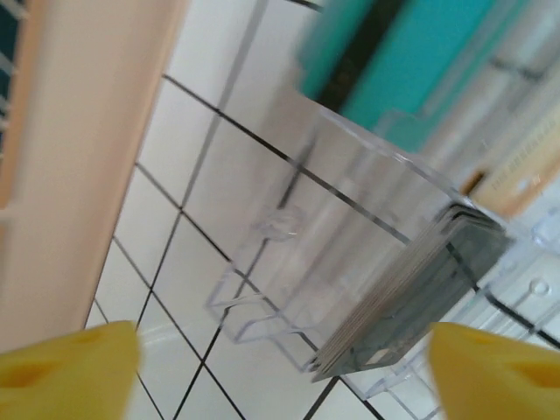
Query: Quick one: depth of the spot at (119, 374) in mm? A rough figure will do. Format: JSON
Result: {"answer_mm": 84}
Query: Please compare the spot at (110, 83) and the spot at (303, 401) and say which is nearer to the camera. Format: JSON
Result: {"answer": "spot at (303, 401)"}
Query: What's the camera's distance to the spot at (141, 113) in mm? A rough figure will do. Format: JSON
Result: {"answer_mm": 366}
Query: what is distance of the spot at (418, 248) to the camera
Measure in mm. A rough figure will do. Format: JSON
Result: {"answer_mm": 118}
Query: Could you estimate how far the spot at (284, 250) is from the camera in mm? A rough figure will do. Format: JSON
Result: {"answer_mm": 252}
